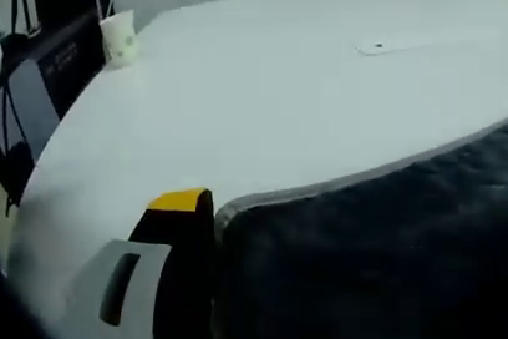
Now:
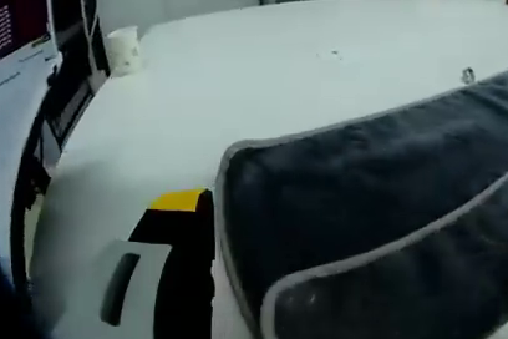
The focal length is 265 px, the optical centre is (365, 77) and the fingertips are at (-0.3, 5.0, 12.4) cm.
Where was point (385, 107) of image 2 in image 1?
[458, 130]
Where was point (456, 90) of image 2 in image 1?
out of view
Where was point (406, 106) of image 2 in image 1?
[487, 130]
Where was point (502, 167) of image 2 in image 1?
out of view
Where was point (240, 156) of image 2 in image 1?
[243, 221]
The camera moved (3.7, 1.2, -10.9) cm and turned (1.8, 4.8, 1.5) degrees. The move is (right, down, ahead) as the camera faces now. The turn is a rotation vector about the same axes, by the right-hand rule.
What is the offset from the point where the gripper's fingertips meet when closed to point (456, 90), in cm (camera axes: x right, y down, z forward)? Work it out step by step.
Same point in image 1: out of view, so can't triangulate
Depth by eye ~ 35.8 cm
Right of the camera ~ 12.8 cm
Down from the camera ~ 1.8 cm
From the fingertips = (right, down, depth) - fingertips = (12.8, 1.8, 35.8) - (-0.3, 5.0, 12.4) = (13.1, -3.2, 23.4) cm
Between the fingers? no
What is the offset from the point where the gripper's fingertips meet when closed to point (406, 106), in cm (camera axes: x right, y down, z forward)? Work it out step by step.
Same point in image 1: (487, 130)
Lens distortion: too large to triangulate
Depth by eye ~ 31.8 cm
Right of the camera = (x - centre x) * depth / focal length = (406 - 365) * 31.8 / 265 = 4.9 cm
Down from the camera = (y - centre y) * depth / focal length = (106 - 77) * 31.8 / 265 = 3.5 cm
From the fingertips = (right, down, depth) - fingertips = (4.9, 3.5, 31.8) - (-0.3, 5.0, 12.4) = (5.2, -1.5, 19.4) cm
Between the fingers? no
